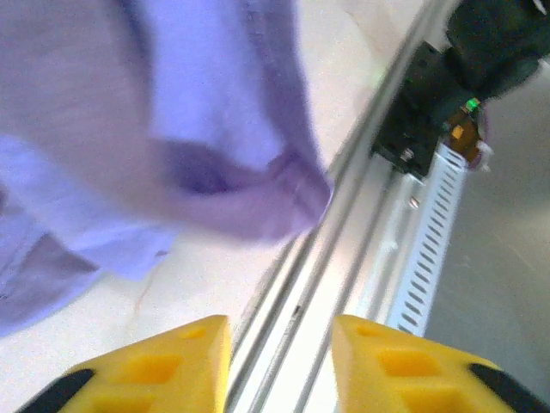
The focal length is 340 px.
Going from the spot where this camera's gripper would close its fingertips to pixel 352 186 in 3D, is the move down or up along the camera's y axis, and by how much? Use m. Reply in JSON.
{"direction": "up", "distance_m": 0.054}

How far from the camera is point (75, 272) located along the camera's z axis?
211 mm

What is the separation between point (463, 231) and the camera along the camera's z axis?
363mm

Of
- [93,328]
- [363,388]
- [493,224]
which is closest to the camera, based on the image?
[363,388]

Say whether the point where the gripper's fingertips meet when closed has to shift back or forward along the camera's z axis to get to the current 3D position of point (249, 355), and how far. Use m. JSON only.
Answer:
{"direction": "forward", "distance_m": 0.145}

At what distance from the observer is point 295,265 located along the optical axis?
27.5 centimetres

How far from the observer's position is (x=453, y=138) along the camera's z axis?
401 mm

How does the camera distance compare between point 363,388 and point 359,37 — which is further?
point 359,37

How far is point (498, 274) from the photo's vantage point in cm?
36.4

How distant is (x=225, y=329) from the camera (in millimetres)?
94

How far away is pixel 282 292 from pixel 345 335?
186 mm

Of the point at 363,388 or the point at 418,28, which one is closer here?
the point at 363,388

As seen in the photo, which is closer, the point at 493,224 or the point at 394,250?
the point at 394,250

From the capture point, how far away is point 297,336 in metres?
0.25

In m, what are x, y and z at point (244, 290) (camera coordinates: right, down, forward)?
(-0.023, 0.063, 0.251)

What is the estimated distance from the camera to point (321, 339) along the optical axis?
0.856ft

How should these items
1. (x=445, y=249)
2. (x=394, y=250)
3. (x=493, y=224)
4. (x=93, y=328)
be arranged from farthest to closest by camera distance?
(x=493, y=224), (x=445, y=249), (x=394, y=250), (x=93, y=328)

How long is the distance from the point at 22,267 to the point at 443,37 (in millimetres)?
543

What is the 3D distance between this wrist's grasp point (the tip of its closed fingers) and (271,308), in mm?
167

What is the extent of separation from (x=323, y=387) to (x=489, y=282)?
0.23 metres

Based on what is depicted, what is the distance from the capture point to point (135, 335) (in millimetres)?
216

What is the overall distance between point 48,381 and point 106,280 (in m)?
0.06

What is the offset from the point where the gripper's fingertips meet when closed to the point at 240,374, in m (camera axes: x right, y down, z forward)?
(-0.026, 0.081, 0.138)

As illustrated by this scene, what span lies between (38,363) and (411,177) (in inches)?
13.60

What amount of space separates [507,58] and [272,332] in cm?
28.7

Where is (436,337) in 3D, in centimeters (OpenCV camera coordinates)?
(14.8, 12.1, 30.8)

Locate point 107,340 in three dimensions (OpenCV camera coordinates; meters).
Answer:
(-0.105, 0.084, 0.210)
